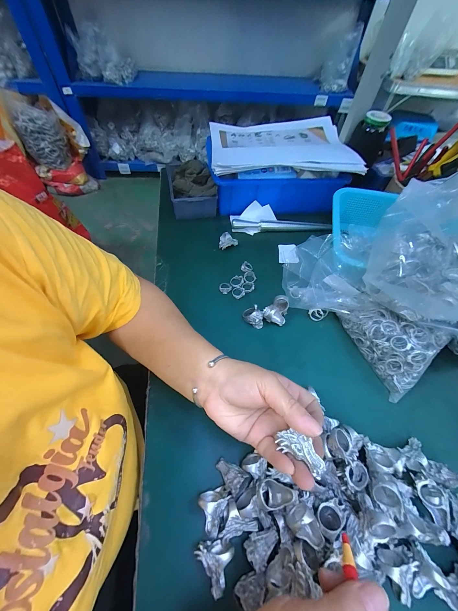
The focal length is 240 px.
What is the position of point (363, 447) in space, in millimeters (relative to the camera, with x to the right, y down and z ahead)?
(161, 170, 281)

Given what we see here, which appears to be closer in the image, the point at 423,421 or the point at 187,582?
the point at 187,582

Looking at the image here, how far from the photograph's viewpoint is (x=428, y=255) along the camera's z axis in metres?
0.331

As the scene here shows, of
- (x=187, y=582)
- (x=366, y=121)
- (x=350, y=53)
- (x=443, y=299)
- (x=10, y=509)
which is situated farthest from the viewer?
(x=350, y=53)

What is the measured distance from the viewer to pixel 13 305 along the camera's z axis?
0.488ft

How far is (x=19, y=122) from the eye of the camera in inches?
66.98

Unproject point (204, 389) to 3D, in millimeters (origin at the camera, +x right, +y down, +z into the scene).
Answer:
(-24, 84, 236)

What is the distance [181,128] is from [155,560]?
250.4cm

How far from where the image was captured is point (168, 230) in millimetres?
509

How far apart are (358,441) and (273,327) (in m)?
0.181

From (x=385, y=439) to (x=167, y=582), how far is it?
29.0 centimetres

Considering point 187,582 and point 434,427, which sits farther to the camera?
point 434,427

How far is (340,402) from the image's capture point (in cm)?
33.0

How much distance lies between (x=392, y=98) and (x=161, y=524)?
81.40 inches

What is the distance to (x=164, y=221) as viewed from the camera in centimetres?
52.5

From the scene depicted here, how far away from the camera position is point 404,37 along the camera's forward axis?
3.946 feet

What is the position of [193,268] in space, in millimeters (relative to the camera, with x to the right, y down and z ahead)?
(-67, -71, 445)

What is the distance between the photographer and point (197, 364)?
0.798 feet

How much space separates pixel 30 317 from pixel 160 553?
0.256m

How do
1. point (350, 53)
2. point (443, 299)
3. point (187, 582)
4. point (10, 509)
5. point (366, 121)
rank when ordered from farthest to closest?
point (350, 53) → point (366, 121) → point (443, 299) → point (187, 582) → point (10, 509)

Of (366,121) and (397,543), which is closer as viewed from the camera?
(397,543)

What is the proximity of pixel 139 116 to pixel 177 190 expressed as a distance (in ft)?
7.588

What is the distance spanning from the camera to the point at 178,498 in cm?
25.7
